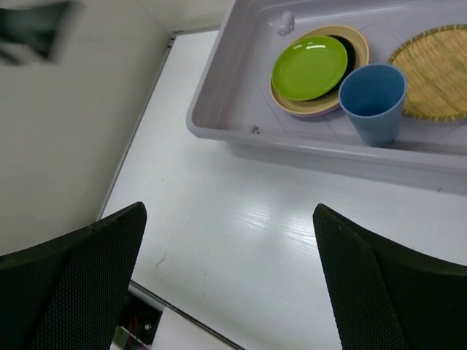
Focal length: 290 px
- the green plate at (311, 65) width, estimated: 5.8 inches
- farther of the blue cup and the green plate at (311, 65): The green plate
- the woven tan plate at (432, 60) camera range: 18.9 inches
